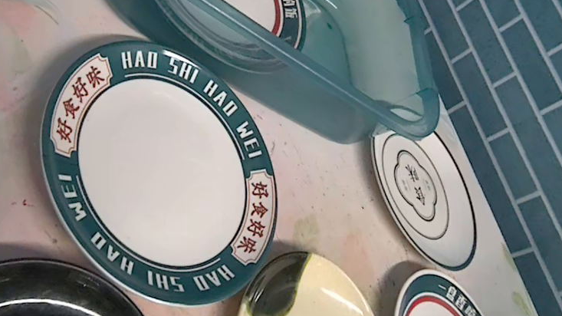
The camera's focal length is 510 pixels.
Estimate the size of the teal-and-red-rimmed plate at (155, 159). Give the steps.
True size ~ 17.8 cm
Edges: (103, 46), (215, 301)
Size in pixels = sqrt((215 - 103)**2 + (301 - 46)**2) = 279 px
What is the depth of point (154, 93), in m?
0.388
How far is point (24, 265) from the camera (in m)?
0.263
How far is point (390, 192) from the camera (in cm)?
54.1
